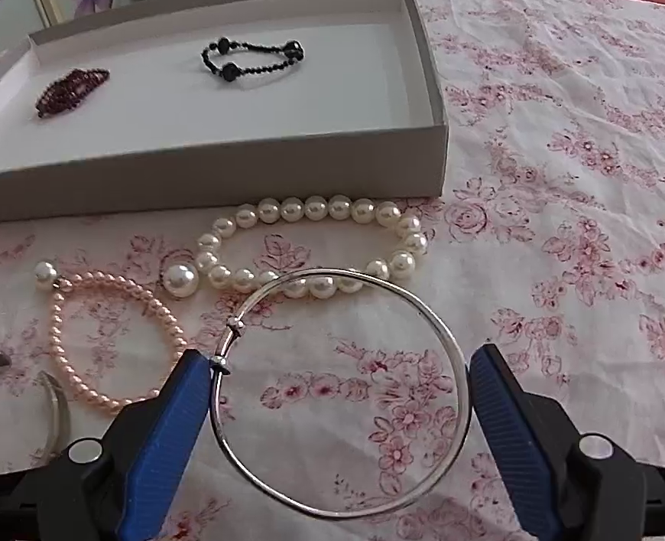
Operator: Tell me if point column 179, row 425 is farther away than point column 343, row 101.
Robot: no
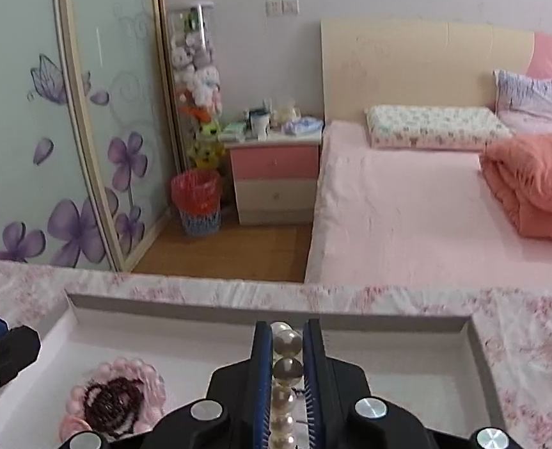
Operator: Tell me if point column 299, row 75 is farther away than point column 124, row 132.
Robot: yes
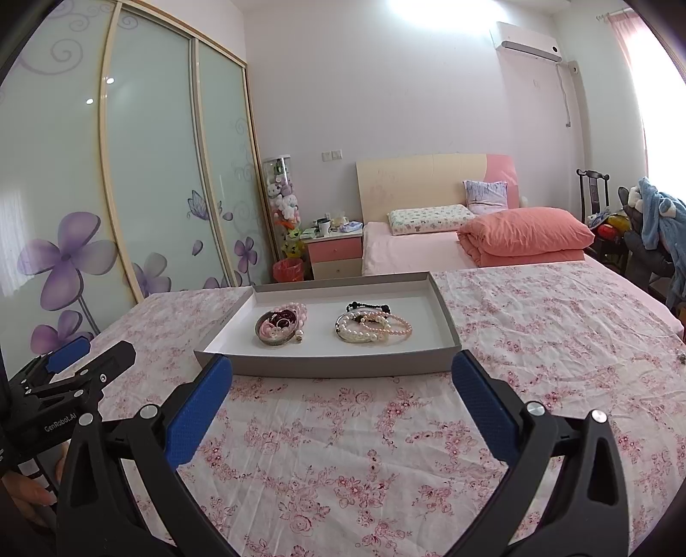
Operator: Tell me if point column 367, row 493 is farther away than point column 233, row 202.
Robot: no
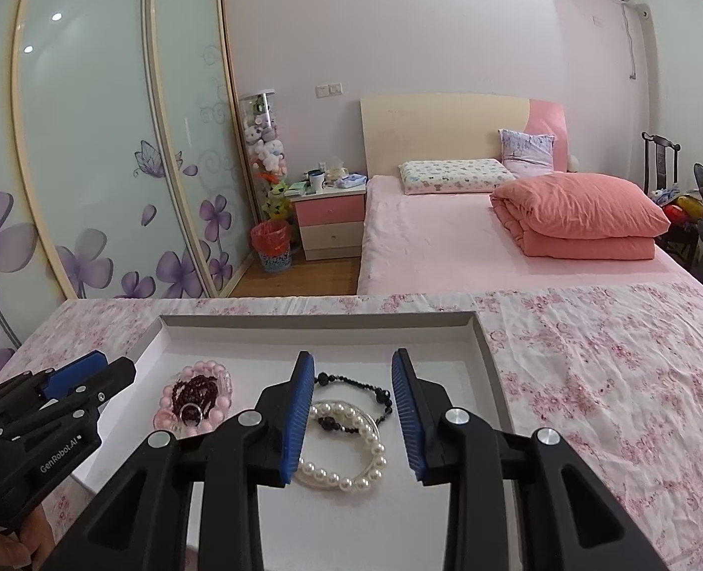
Operator: Tell me if point column 185, row 365 is farther away than point column 342, row 503.
Robot: yes
